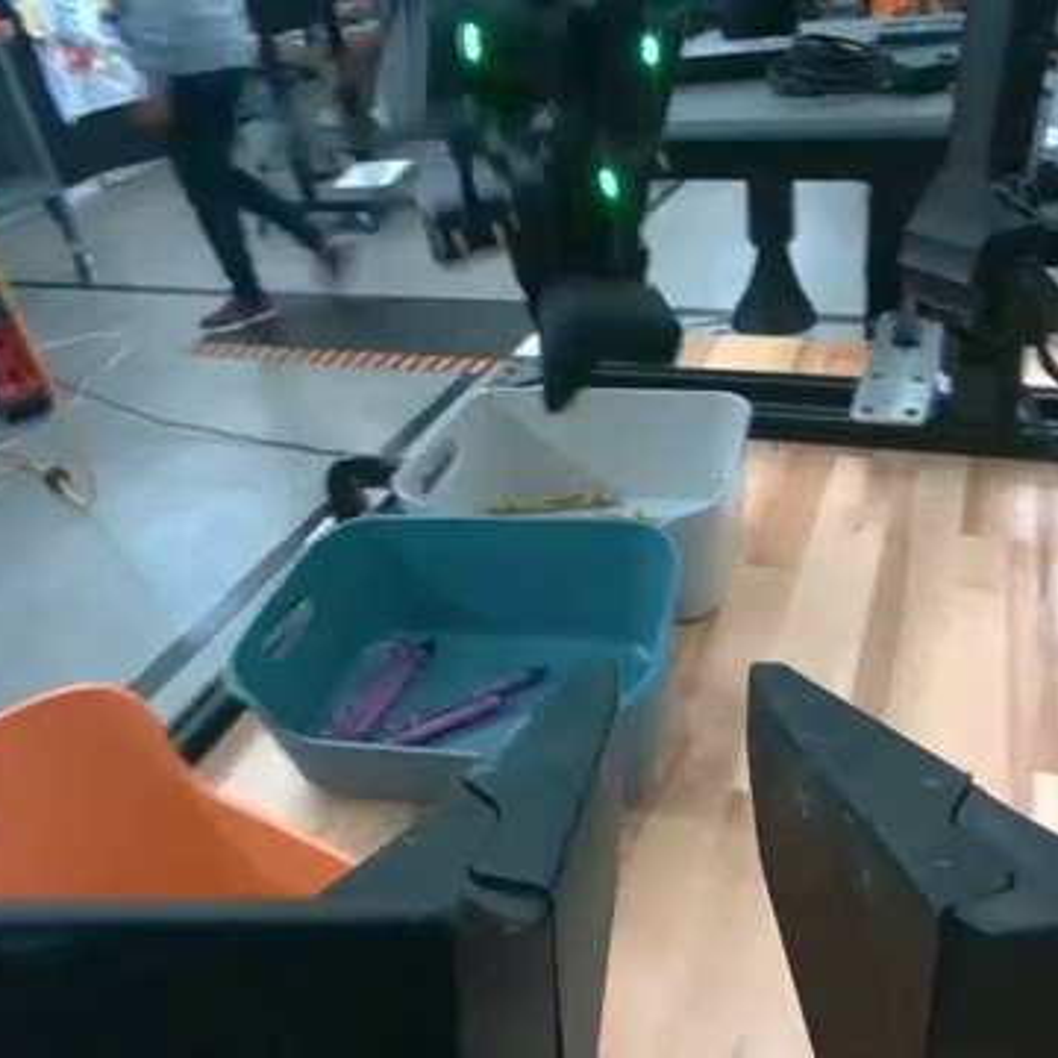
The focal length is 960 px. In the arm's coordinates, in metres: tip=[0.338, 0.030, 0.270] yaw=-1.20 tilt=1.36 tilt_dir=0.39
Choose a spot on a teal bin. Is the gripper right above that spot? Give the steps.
Teal bin: pixel (459, 601)
Spot straight below the gripper: below the picture
Error right in the picture ≈ -0.112 m
Error up in the picture ≈ 0.358 m
Picture right, in the arm's axes = (cos(yaw), sin(yaw)) = (cos(-1.20), sin(-1.20)) = (0.362, -0.932)
Picture up, in the arm's axes = (-sin(yaw), cos(yaw)) = (0.932, 0.362)
Move = error right × picture right + error up × picture up = -0.112 × (0.362, -0.932) + 0.358 × (0.932, 0.362) = (0.293, 0.234) m
Goal = tip + move = (0.338, 0.030) + (0.293, 0.234) = (0.631, 0.264) m
Length of the move = √(0.293² + 0.234²) = 0.375 m
Lined up (within 0.02 m)? 0.375 ≥ 0.02, so no
